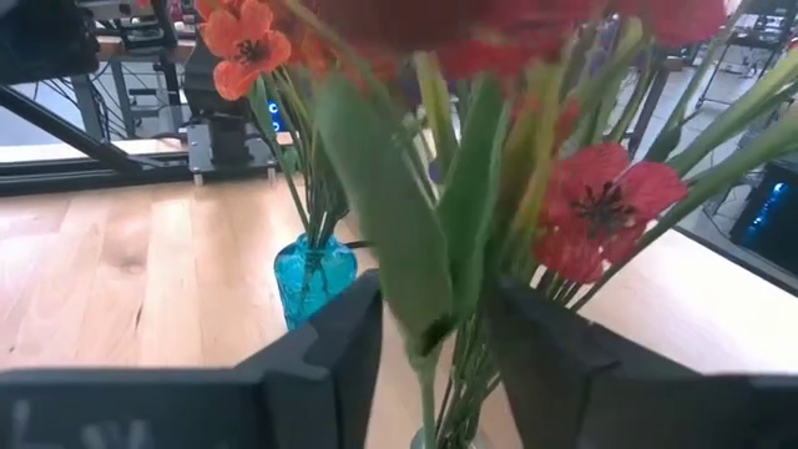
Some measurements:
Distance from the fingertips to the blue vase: 9.3 inches.
